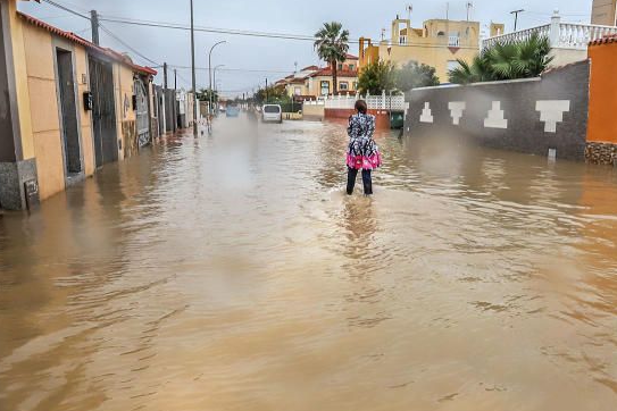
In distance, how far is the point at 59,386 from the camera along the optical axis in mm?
3444

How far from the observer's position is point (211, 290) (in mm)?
5141

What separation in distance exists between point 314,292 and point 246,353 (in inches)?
51.2

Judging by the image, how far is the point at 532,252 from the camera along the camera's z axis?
6.15 metres

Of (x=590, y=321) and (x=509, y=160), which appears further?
(x=509, y=160)

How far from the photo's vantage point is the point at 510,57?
63.6 ft

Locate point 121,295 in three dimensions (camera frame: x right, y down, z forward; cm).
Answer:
(-168, 83, 505)

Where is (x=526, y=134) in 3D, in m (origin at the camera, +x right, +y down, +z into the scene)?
(7.73, -2.50, 18.29)

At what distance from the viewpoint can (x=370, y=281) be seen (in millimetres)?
5274

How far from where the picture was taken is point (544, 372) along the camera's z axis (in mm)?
3352

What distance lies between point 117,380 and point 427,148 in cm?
1906

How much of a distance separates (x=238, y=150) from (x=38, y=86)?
452 inches

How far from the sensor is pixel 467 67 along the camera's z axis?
73.6 ft

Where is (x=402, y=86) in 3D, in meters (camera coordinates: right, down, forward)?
(6.98, -8.60, 38.70)

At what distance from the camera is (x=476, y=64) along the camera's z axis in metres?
21.4

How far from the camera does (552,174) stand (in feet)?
43.3

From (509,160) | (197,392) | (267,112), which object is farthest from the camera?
(267,112)

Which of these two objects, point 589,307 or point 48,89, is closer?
point 589,307

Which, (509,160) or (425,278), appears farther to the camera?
(509,160)

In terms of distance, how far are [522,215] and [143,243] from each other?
566 centimetres

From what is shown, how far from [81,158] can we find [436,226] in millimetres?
8865

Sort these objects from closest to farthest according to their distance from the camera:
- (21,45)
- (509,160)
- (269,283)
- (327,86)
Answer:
1. (269,283)
2. (21,45)
3. (509,160)
4. (327,86)

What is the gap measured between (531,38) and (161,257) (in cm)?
1689
